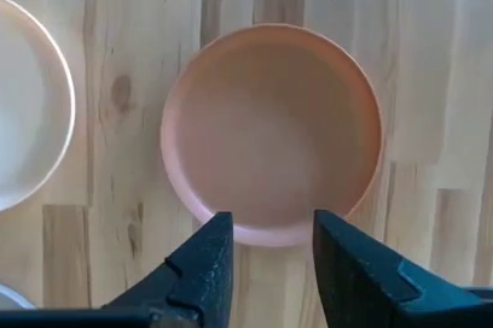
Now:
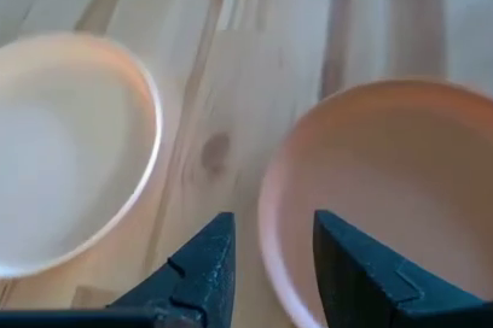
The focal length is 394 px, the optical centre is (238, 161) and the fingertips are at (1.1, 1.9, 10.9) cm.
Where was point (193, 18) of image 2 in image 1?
out of view
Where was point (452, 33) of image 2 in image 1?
out of view
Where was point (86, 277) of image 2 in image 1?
[47, 198]
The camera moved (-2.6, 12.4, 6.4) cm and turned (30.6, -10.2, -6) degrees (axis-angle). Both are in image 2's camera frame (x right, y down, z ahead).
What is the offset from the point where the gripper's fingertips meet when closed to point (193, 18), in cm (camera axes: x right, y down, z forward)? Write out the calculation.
Same point in image 1: out of view, so can't triangulate
Estimated depth: about 32.8 cm
Right of the camera = (x - centre x) * depth / focal length = (193 - 238) * 32.8 / 394 = -3.7 cm
Down from the camera = (y - centre y) * depth / focal length = (18 - 161) * 32.8 / 394 = -11.9 cm
From the fingertips = (right, down, depth) - fingertips = (-3.7, -11.9, 32.8) - (1.1, 1.9, 10.9) = (-4.8, -13.8, 21.9) cm
Between the fingers? no
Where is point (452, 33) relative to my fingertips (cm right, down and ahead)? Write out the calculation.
Same point in image 1: out of view, so can't triangulate
Estimated depth: about 29.3 cm
Right of the camera: about 16.1 cm
Down from the camera: about -9.7 cm
From the fingertips = (right, down, depth) - fingertips = (16.1, -9.7, 29.3) - (1.1, 1.9, 10.9) = (15.0, -11.6, 18.4) cm
Between the fingers? no
